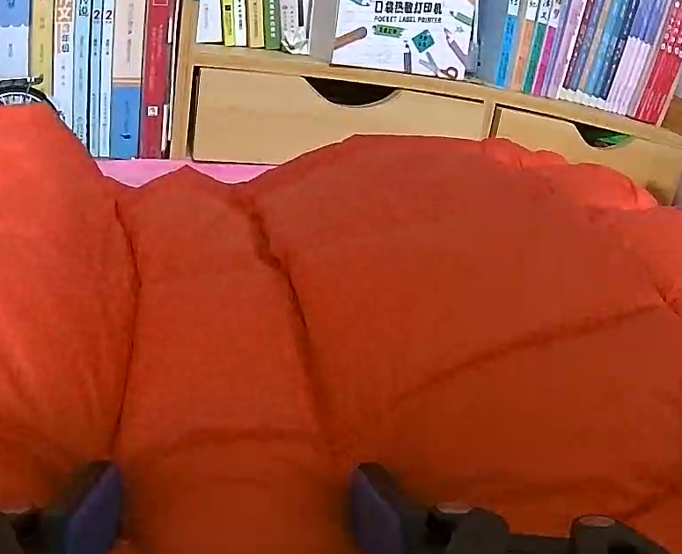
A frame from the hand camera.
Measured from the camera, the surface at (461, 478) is 136 millimeters away.
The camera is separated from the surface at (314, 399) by 157 millimeters.
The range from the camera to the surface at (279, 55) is 468 millimeters.
